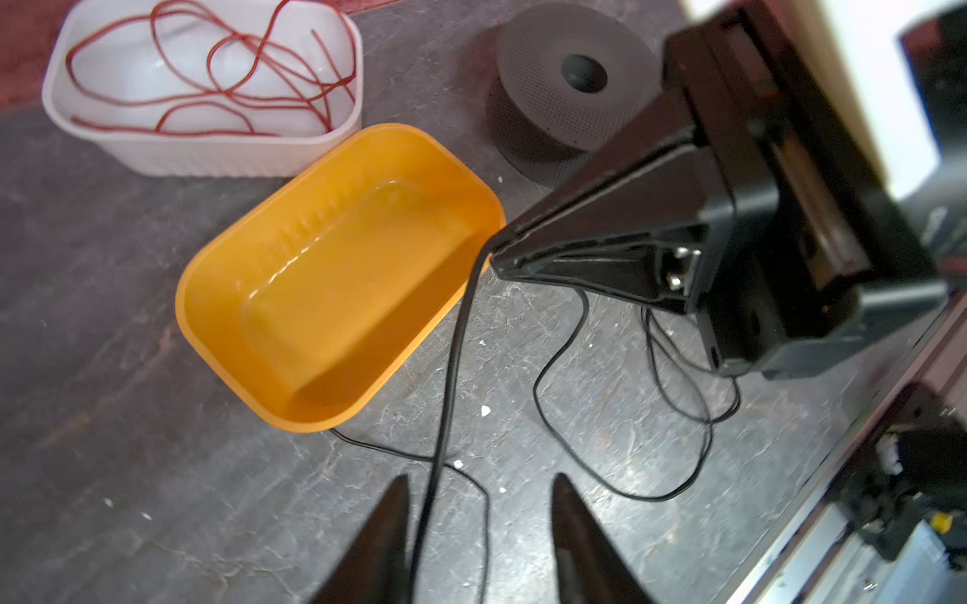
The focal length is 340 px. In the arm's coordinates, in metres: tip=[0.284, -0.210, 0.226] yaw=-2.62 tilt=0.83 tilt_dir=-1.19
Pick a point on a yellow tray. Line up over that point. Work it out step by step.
Yellow tray: pixel (317, 292)
Going straight down, the gripper lands at: (441, 457)
Offset right in the picture ~ -0.117 m
Offset up in the picture ~ 0.133 m
Picture right, in the arm's axes = (cos(yaw), sin(yaw)) = (cos(-2.62), sin(-2.62)) = (-0.867, -0.498)
Picture up, in the arm's axes = (-sin(yaw), cos(yaw)) = (0.498, -0.867)
Move = offset right * picture right + offset up * picture up = -0.117 * (-0.867, -0.498) + 0.133 * (0.498, -0.867) = (0.168, -0.057) m
Target = tip + move = (0.284, -0.210) + (0.168, -0.057) = (0.452, -0.267) m
Length of the move = sqrt(0.168**2 + (-0.057)**2) = 0.177 m
Lined up already (within 0.02 m)? 0.177 >= 0.02, so no
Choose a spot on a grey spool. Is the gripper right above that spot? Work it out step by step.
Grey spool: pixel (575, 82)
Going straight down, the gripper lands at: (441, 457)
Offset right in the picture ~ 0.141 m
Offset up in the picture ~ 0.369 m
Picture right, in the arm's axes = (cos(yaw), sin(yaw)) = (cos(-2.62), sin(-2.62)) = (-0.867, -0.498)
Picture up, in the arm's axes = (-sin(yaw), cos(yaw)) = (0.498, -0.867)
Move = offset right * picture right + offset up * picture up = 0.141 * (-0.867, -0.498) + 0.369 * (0.498, -0.867) = (0.062, -0.390) m
Target = tip + move = (0.284, -0.210) + (0.062, -0.390) = (0.346, -0.600) m
Length of the move = sqrt(0.062**2 + (-0.390)**2) = 0.395 m
Lined up (within 0.02 m)? 0.395 >= 0.02, so no
